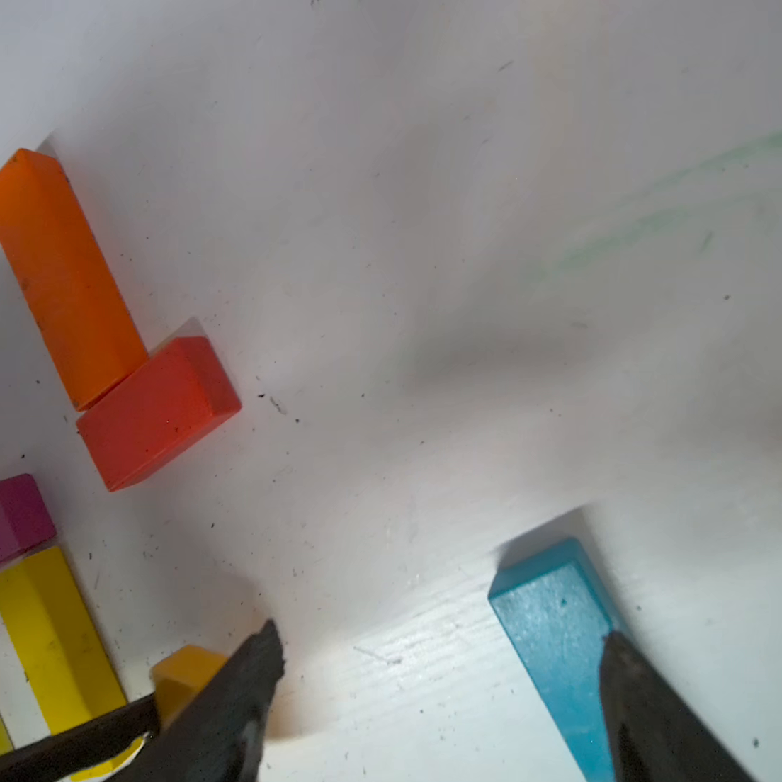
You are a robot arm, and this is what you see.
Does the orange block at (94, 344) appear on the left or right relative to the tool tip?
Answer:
left
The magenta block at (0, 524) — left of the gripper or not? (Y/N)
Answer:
Y
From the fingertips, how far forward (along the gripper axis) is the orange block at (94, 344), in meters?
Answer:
approx. 0.101 meters
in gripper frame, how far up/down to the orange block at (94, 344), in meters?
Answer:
up 0.022 meters
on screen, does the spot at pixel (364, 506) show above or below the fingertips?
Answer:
above
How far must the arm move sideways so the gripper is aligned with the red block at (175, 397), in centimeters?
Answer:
left 8.9 centimeters
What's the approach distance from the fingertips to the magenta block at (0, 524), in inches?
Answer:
approx. 3.6 inches
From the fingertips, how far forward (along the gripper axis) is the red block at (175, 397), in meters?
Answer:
approx. 0.084 meters
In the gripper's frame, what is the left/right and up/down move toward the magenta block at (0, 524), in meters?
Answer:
left 0.182 meters, then down 0.051 meters
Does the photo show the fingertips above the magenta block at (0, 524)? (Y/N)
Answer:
N
